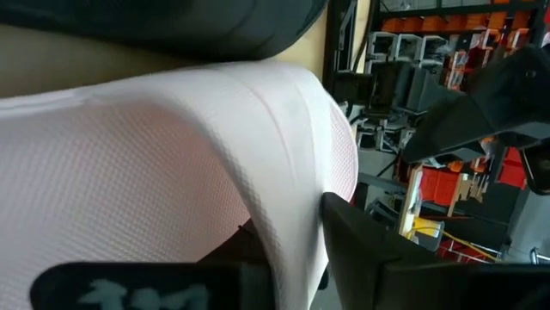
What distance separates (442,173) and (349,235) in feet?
7.84

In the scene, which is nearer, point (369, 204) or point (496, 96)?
point (496, 96)

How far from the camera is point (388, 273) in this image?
55 millimetres

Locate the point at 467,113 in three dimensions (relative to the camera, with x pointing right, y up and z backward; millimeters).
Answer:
(130, 29, -187)

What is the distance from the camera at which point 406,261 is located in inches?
2.22

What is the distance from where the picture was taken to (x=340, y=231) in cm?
8.2

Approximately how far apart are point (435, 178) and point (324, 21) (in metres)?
2.06

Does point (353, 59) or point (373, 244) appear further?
point (353, 59)

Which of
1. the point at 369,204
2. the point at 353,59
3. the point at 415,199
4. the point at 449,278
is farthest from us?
the point at 369,204

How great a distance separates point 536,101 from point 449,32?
2.57 metres

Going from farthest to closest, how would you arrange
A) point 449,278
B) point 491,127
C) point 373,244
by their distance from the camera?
point 491,127 → point 373,244 → point 449,278

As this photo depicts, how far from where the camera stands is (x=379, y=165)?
10.158 ft

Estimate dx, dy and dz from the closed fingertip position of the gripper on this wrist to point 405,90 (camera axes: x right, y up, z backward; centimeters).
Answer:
(19.4, 12.3, -33.0)

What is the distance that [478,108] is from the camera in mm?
186

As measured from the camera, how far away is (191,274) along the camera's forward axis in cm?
3.5

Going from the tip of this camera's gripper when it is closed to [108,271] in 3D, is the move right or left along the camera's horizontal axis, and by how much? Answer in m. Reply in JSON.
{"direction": "left", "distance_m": 0.032}

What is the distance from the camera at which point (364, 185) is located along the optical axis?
2.79 metres

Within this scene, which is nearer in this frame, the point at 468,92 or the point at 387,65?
the point at 468,92

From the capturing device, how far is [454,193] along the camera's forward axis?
210.2cm

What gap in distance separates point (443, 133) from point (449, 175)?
88.17 inches

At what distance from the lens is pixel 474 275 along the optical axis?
0.113 ft

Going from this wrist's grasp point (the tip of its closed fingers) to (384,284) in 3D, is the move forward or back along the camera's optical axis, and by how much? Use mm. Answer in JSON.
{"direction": "back", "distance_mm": 52}

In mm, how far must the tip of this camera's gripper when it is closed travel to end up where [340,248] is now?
29

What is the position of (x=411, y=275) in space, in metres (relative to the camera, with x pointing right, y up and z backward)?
(0.023, -0.021, -0.048)

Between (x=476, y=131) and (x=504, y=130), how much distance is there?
0.02 meters

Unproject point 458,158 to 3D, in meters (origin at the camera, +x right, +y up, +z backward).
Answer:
(0.162, -0.001, -0.245)
